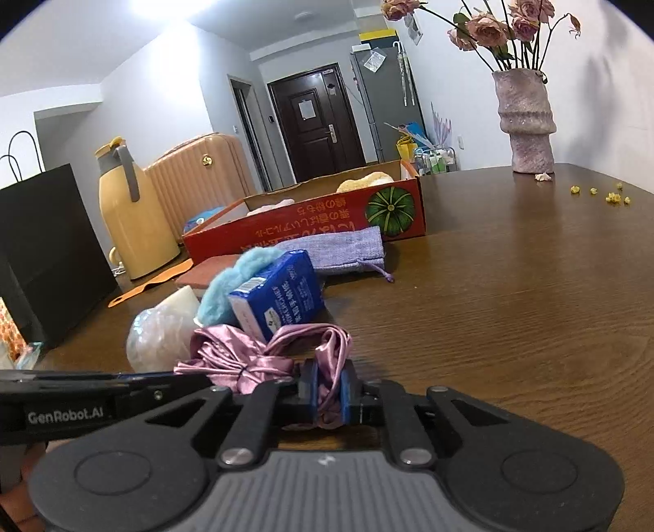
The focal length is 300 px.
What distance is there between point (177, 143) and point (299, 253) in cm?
310.4

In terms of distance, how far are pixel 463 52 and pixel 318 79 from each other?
3649mm

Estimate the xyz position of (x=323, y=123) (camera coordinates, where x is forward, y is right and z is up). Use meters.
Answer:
(4.238, -0.083, 2.698)

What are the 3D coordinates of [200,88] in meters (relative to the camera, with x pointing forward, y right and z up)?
(2.239, -1.237, 1.991)

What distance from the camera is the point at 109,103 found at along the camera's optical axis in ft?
7.465

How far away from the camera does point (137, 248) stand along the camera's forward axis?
1.781 feet

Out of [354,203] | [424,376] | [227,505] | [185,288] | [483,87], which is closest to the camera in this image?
[227,505]

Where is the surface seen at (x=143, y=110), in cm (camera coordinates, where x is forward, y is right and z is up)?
(232.8, -196.2, 195.9)

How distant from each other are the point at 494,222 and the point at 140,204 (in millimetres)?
631

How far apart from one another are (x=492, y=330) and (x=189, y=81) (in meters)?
3.256

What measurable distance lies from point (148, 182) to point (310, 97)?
4.521 m

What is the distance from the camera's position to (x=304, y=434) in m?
0.150

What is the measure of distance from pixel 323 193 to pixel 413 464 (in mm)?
545

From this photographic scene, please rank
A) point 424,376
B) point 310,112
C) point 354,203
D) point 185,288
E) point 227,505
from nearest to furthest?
point 227,505, point 424,376, point 185,288, point 354,203, point 310,112

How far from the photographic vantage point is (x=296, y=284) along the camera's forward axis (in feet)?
0.751

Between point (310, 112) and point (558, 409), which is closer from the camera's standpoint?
point (558, 409)

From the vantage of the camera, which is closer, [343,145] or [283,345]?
[283,345]

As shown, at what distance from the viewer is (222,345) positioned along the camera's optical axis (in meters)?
0.165

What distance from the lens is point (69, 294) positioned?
1.438 ft

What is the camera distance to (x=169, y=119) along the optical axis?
237.9cm

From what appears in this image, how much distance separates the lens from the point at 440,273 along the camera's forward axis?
0.260 m

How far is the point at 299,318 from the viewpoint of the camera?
0.231 m
